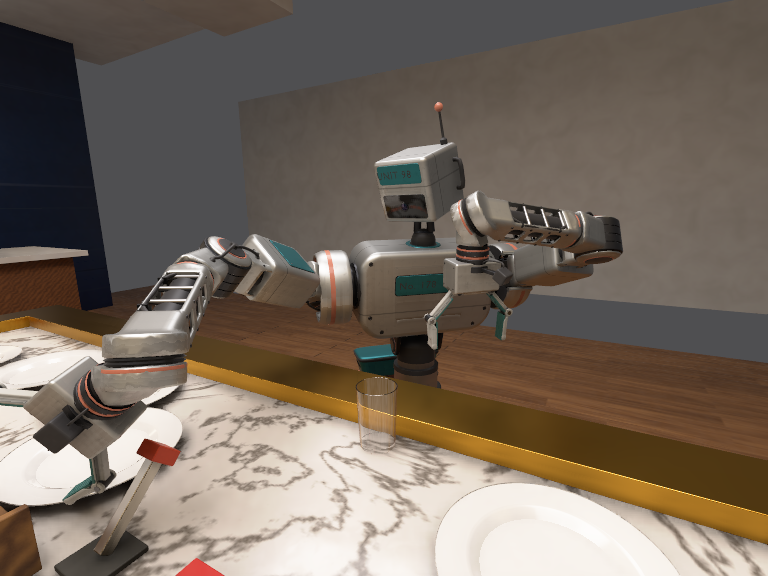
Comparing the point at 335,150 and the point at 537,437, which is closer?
the point at 537,437

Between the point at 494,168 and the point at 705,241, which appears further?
the point at 494,168

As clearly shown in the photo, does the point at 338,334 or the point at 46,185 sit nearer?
the point at 338,334

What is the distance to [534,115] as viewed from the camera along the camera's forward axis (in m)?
5.690

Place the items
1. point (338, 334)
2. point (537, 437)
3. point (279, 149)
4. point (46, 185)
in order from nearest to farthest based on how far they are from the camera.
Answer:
point (537, 437) → point (338, 334) → point (46, 185) → point (279, 149)

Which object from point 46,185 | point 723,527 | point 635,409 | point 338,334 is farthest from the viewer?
point 46,185

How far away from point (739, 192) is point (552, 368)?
3.689 meters

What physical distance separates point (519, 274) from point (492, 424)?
1.746ft

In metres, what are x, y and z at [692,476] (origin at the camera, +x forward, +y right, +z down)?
(0.544, 0.424, 0.259)

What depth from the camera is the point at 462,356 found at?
3.617 metres

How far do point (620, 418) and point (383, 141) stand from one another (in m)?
5.754

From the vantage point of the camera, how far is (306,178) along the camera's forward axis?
7.874 metres

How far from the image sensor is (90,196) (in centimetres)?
541.8

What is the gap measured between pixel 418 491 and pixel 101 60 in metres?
7.461

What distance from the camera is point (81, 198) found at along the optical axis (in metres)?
5.328

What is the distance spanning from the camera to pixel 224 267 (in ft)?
2.273

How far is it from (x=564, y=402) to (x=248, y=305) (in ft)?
14.346

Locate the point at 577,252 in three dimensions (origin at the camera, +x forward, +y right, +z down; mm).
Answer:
(868, 425, -78)

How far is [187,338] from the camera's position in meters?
0.467

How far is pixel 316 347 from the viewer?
3909 millimetres

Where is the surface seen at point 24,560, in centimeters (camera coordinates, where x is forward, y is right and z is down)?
(44.6, -40.5, 30.7)

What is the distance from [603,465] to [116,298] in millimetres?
7292

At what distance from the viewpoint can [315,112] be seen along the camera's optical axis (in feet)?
24.587
